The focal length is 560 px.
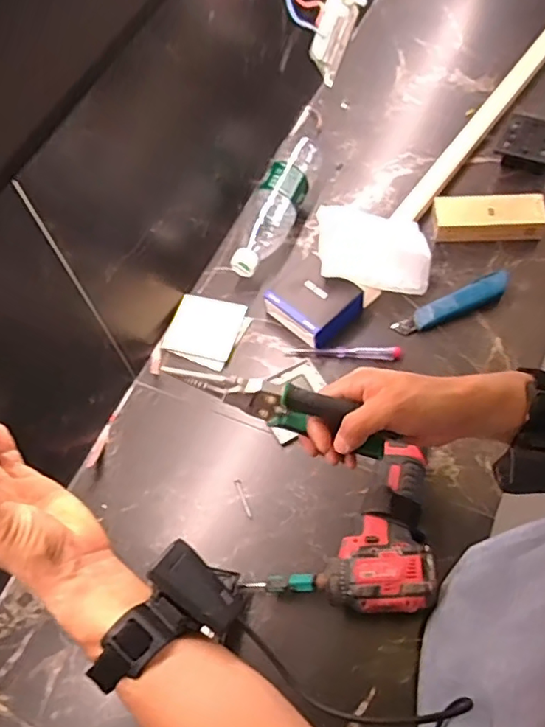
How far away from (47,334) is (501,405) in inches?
16.10

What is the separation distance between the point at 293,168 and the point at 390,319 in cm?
24.8

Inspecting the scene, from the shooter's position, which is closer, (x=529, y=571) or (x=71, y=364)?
(x=529, y=571)

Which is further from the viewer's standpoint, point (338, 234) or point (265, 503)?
point (338, 234)

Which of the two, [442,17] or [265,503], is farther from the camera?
[442,17]

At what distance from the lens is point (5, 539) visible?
1.208 feet

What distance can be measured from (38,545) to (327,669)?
31.9cm

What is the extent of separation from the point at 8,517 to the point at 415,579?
34.0 centimetres

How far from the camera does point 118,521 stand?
62.0 cm

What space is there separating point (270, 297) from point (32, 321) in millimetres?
295

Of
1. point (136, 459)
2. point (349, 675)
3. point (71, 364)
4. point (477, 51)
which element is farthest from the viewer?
point (477, 51)

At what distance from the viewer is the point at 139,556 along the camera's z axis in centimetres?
59.9

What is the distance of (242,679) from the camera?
14.17 inches

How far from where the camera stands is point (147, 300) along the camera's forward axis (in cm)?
72.5

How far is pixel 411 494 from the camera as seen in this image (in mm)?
552

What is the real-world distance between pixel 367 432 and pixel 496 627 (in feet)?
0.56

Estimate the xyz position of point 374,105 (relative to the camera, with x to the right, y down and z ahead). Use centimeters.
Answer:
(16.0, -38.9, 93.7)

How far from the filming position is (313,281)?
0.73 metres

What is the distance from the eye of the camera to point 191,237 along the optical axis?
2.591 feet

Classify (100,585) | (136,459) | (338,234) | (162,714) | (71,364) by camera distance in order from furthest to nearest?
(338,234) > (136,459) > (71,364) > (100,585) > (162,714)

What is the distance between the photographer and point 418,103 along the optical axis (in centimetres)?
94.5

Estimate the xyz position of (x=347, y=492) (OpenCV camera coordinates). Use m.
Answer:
(0.084, 0.148, 0.613)

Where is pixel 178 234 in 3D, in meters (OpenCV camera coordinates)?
(-0.123, -0.162, 0.784)
